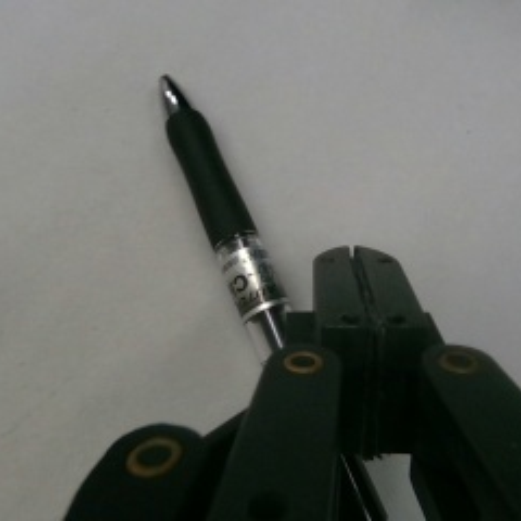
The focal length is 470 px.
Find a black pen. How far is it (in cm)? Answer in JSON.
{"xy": [261, 300], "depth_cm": 10.3}
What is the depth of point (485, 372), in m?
0.068
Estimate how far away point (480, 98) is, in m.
0.140
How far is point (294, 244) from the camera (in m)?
0.122
